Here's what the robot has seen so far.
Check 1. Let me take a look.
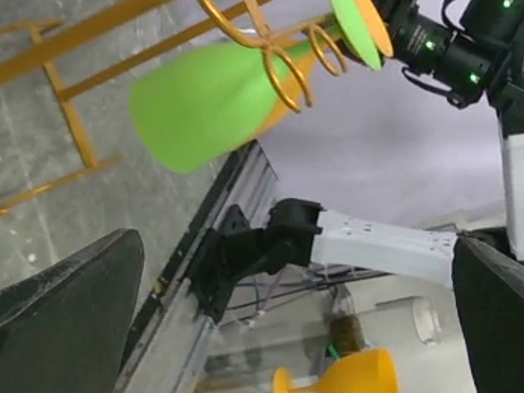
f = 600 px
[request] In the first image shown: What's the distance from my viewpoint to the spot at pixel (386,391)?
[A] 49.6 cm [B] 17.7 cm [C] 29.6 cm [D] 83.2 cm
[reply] [D]
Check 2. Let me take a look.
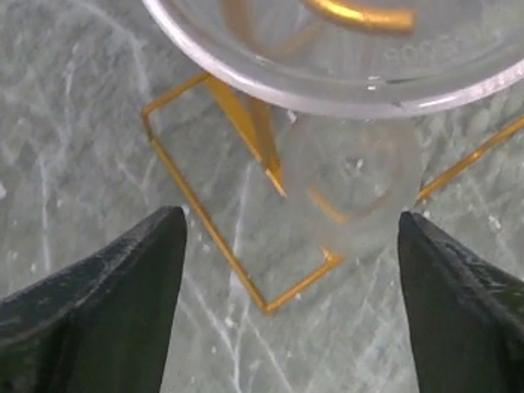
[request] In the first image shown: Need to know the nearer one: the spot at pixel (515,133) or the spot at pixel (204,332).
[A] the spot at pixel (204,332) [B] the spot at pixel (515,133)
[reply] [B]
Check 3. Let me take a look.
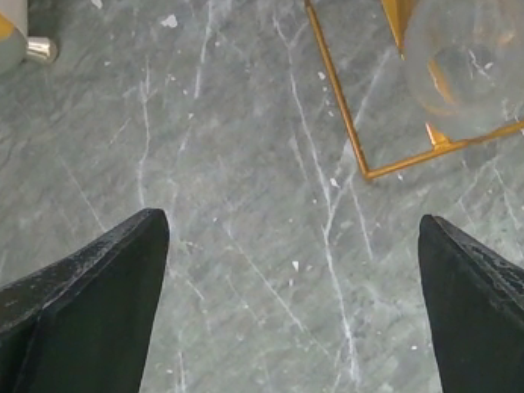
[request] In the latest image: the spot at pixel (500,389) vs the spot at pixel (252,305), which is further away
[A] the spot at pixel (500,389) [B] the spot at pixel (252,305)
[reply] [B]
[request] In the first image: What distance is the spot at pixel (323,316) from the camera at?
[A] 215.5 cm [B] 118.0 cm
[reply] [B]
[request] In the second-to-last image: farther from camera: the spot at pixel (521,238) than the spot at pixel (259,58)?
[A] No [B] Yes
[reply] [B]
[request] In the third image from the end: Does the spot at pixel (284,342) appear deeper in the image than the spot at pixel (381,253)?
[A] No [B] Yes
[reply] [B]
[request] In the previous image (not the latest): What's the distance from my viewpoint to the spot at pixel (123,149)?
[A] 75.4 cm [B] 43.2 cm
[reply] [B]
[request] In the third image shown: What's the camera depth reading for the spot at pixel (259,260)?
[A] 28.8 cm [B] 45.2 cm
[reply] [B]
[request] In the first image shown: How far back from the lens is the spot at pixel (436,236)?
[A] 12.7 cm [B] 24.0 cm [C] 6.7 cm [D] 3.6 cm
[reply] [A]
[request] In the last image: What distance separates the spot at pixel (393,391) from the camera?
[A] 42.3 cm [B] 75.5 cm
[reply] [A]
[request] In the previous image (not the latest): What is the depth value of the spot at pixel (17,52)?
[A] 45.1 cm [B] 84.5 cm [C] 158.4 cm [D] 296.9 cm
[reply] [A]
